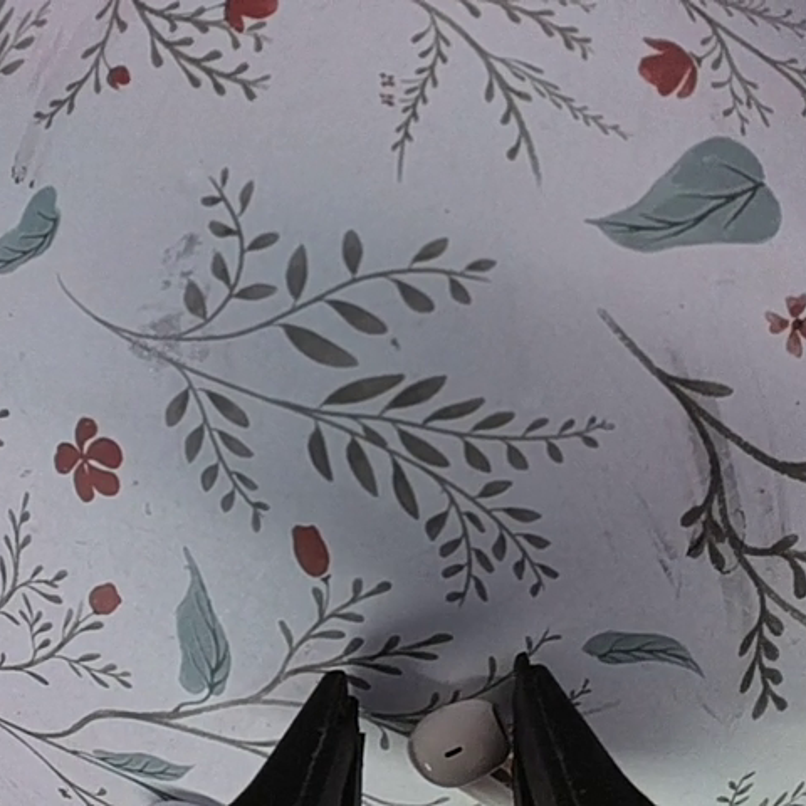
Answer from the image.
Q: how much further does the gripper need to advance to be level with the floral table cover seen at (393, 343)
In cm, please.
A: 2.4 centimetres or so.
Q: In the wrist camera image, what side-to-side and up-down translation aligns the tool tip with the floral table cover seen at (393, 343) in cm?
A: I'd say 0.7 centimetres to the left and 5.7 centimetres up.
